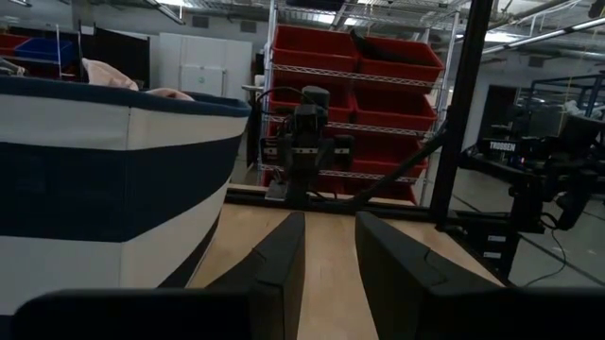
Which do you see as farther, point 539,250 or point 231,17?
point 231,17

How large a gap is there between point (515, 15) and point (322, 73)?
427.2 centimetres

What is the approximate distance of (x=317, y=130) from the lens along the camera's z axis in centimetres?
61.5

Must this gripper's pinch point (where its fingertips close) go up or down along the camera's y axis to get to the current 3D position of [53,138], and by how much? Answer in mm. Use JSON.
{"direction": "up", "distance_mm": 39}

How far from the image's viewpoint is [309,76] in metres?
2.01

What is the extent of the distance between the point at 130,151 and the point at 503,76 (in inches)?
235.10

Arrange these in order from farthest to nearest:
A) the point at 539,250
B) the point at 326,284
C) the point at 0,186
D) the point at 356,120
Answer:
the point at 539,250
the point at 356,120
the point at 326,284
the point at 0,186

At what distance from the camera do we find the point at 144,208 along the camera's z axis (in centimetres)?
21.6

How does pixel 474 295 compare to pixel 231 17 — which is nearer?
pixel 474 295

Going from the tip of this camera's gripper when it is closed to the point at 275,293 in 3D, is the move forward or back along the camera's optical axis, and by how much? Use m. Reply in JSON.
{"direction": "back", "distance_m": 0.056}

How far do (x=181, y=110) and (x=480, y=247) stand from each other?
2.674ft

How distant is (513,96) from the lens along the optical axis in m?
4.95

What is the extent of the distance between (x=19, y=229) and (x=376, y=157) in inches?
82.42

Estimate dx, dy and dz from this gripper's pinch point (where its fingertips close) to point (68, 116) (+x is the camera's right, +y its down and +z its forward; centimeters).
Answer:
(-14.2, -5.0, 6.0)

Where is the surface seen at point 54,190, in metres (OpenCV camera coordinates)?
(-0.150, 0.011, 0.182)

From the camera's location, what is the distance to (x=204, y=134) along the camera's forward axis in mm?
268

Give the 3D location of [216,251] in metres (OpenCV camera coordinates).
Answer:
(-0.151, 0.134, 0.518)

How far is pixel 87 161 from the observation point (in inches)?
7.16

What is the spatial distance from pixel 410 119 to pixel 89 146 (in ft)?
6.76

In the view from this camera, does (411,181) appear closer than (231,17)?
Yes

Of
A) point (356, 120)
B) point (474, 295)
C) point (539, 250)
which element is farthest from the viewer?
point (539, 250)

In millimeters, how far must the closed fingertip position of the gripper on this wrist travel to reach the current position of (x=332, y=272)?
413

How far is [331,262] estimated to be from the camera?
52.7 cm

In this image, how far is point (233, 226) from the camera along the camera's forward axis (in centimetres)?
63.1

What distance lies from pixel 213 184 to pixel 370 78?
1919mm

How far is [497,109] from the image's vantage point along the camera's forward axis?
4.99 meters

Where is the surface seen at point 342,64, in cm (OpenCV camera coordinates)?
(24.5, -70.2, 198.4)
